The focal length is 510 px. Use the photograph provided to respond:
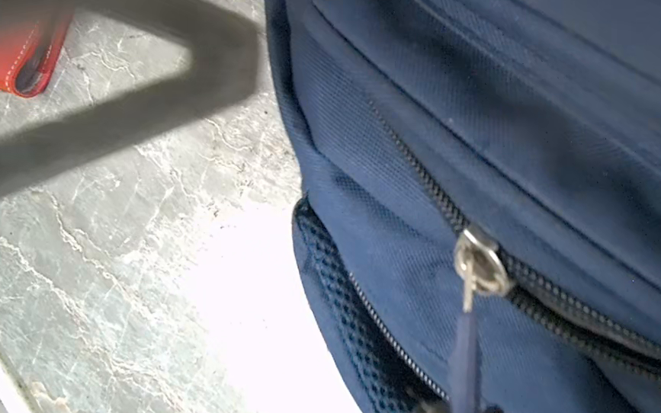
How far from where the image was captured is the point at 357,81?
0.124m

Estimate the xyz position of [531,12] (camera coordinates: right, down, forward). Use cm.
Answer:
(3.9, -3.6, 9.3)

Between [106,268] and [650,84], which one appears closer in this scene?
[650,84]

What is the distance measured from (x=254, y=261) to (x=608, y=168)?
0.204m

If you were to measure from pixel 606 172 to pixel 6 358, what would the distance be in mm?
333

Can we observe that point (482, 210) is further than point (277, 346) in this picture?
No

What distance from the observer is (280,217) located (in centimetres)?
26.8

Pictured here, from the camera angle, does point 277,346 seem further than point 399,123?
Yes

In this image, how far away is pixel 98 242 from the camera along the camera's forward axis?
312 mm

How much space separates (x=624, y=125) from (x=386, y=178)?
56 mm

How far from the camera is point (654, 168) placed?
0.275ft

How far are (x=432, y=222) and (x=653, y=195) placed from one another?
1.92 inches

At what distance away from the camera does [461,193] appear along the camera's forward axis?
0.108 m

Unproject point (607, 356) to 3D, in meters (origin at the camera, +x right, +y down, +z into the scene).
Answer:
(0.057, 0.030, 0.101)

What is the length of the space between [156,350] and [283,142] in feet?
0.375

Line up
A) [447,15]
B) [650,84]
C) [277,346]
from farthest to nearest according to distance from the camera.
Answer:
[277,346] → [447,15] → [650,84]

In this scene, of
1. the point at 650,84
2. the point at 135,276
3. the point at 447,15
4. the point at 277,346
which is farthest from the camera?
the point at 135,276

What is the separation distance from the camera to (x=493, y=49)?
99 millimetres

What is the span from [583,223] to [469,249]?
0.026 m

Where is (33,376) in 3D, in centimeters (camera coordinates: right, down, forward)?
(-14.5, 7.8, 32.5)

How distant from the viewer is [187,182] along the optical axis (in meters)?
0.291

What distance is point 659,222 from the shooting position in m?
0.086

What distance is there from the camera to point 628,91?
0.276ft
